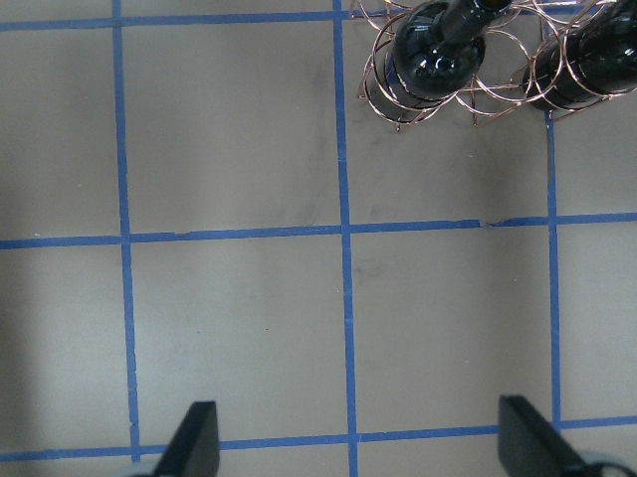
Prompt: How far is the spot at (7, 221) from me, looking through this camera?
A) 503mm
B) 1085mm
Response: A)

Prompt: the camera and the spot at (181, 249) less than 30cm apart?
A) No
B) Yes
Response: A)

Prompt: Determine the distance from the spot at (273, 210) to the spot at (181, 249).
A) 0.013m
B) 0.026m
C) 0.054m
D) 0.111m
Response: D)

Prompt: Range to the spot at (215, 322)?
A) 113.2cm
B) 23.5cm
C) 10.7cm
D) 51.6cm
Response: D)

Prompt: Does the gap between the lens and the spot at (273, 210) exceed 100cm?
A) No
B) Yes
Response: A)

